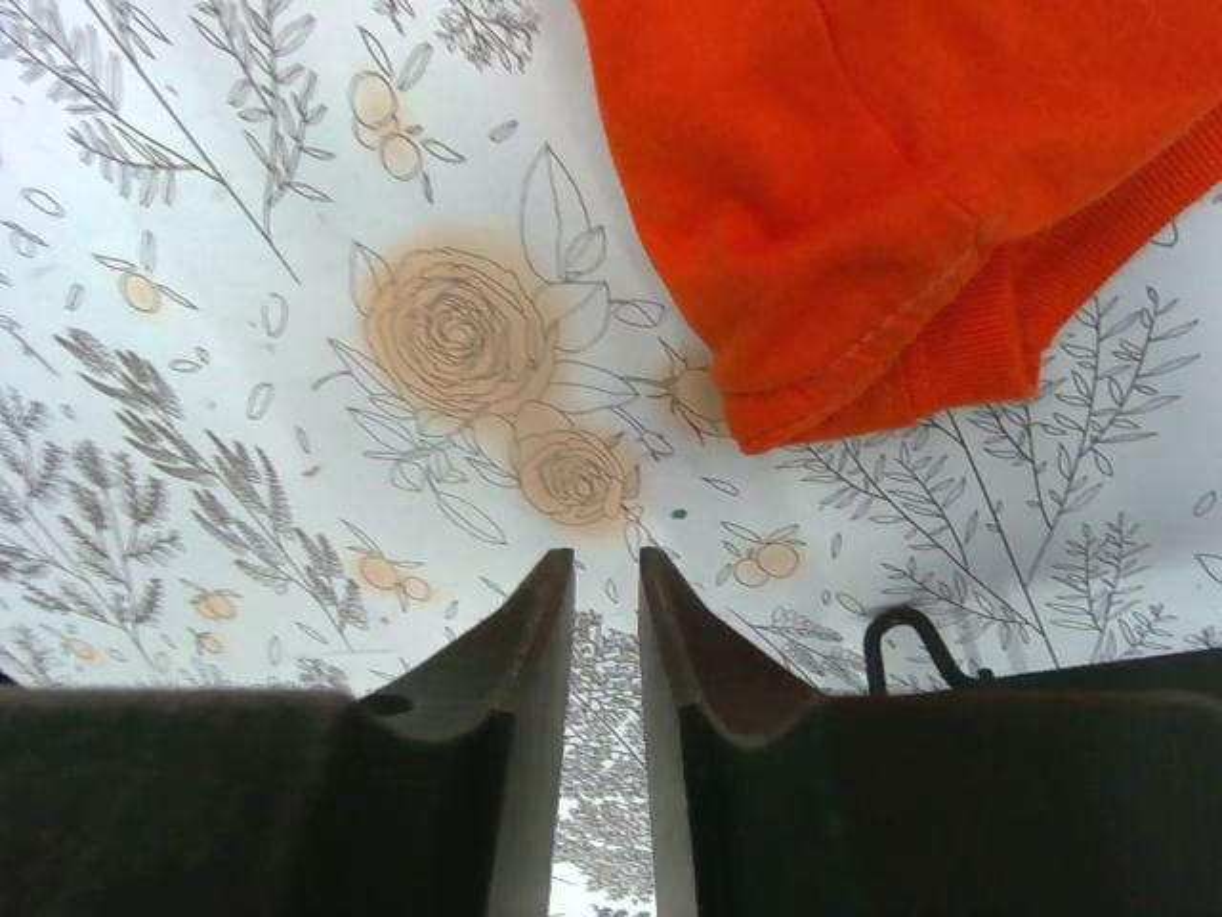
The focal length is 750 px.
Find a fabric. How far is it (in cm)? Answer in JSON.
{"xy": [881, 201], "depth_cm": 10.9}
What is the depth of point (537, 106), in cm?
13.4
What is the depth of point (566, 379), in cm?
16.3
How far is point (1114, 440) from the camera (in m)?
0.147
